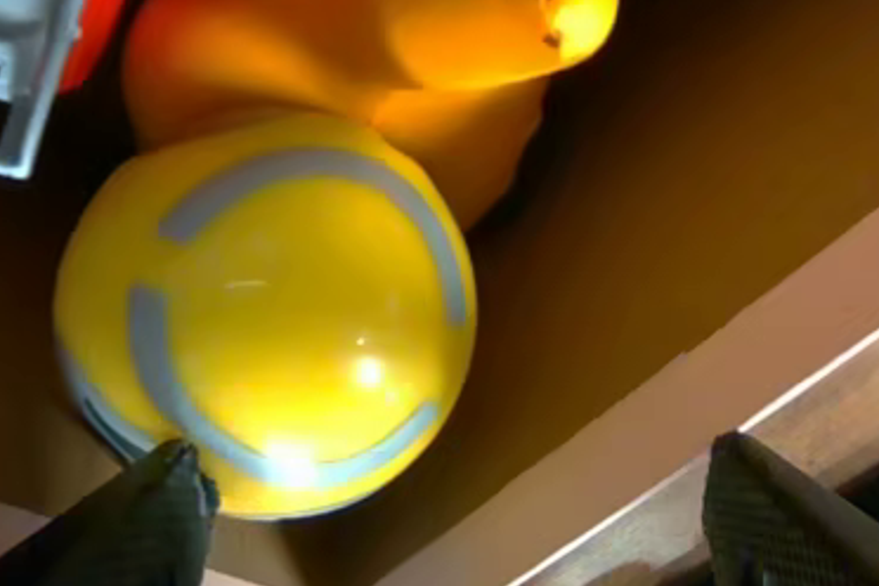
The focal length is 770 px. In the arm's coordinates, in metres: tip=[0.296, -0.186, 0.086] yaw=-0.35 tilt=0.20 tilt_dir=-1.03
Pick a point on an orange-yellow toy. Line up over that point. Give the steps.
Orange-yellow toy: at (343, 57)
Going straight down, the gripper lands at: (443, 407)
Offset right in the image ≈ -0.010 m
Offset up in the image ≈ 0.040 m
Image right, in the arm's axes = (cos(yaw), sin(yaw)) = (cos(-0.35), sin(-0.35)) = (0.939, -0.343)
Image up, in the arm's axes = (-sin(yaw), cos(yaw)) = (0.343, 0.939)
Move = offset right × image right + offset up × image up = -0.010 × (0.939, -0.343) + 0.040 × (0.343, 0.939) = (0.004, 0.041) m
New position = tip + move = (0.296, -0.186) + (0.004, 0.041) = (0.300, -0.145) m
Distance to move = √(0.004² + 0.041²) = 0.041 m
Lined up before the move (within 0.02 m)? 0.041 ≥ 0.02, so no
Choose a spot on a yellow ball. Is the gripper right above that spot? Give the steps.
Yellow ball: at (268, 294)
Going straight down, the gripper lands at: (443, 407)
Offset right in the image ≈ -0.022 m
Offset up in the image ≈ 0.019 m
Image right, in the arm's axes = (cos(yaw), sin(yaw)) = (cos(-0.35), sin(-0.35)) = (0.939, -0.343)
Image up, in the arm's axes = (-sin(yaw), cos(yaw)) = (0.343, 0.939)
Move = offset right × image right + offset up × image up = -0.022 × (0.939, -0.343) + 0.019 × (0.343, 0.939) = (-0.014, 0.025) m
New position = tip + move = (0.296, -0.186) + (-0.014, 0.025) = (0.282, -0.161) m
Distance to move = √((-0.014)² + 0.025²) = 0.029 m
Lined up (within 0.02 m)? 0.029 ≥ 0.02, so no
